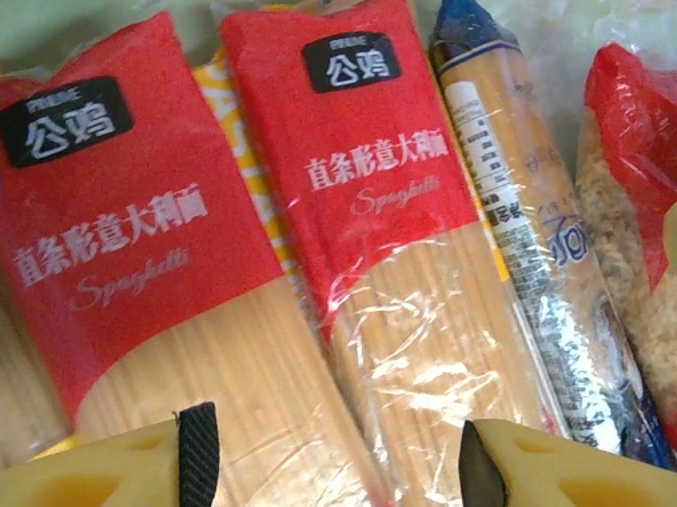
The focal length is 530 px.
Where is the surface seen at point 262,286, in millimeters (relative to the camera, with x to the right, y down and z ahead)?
(-26, 11, 183)

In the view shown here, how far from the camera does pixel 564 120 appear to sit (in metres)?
0.314

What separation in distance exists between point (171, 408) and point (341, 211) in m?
0.091

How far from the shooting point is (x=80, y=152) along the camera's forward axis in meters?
0.164

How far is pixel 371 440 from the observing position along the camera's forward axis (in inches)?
7.78

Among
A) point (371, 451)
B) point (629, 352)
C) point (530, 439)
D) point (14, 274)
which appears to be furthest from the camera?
point (629, 352)

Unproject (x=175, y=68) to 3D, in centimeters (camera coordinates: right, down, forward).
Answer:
(-5.6, -6.4, 18.0)

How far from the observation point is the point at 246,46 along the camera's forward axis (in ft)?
0.647

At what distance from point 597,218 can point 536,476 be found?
0.895 feet

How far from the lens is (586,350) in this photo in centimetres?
25.1

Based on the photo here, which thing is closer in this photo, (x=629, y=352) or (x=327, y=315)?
(x=327, y=315)

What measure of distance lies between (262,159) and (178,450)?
144 millimetres

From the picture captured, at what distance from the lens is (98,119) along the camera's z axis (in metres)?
0.166

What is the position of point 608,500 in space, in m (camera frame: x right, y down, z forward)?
(0.036, 0.033, 0.071)

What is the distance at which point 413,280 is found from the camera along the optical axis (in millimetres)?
202

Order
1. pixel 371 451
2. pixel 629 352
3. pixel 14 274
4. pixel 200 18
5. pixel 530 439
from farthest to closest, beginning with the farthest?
pixel 629 352 > pixel 200 18 > pixel 371 451 > pixel 14 274 > pixel 530 439

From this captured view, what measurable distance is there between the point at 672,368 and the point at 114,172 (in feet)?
0.873

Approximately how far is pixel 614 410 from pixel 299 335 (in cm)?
16.4

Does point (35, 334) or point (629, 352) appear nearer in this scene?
point (35, 334)

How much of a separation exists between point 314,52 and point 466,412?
0.150 meters

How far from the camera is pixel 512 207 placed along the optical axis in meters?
0.247

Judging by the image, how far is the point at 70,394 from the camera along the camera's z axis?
0.539 feet

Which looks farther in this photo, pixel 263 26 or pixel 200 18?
pixel 200 18
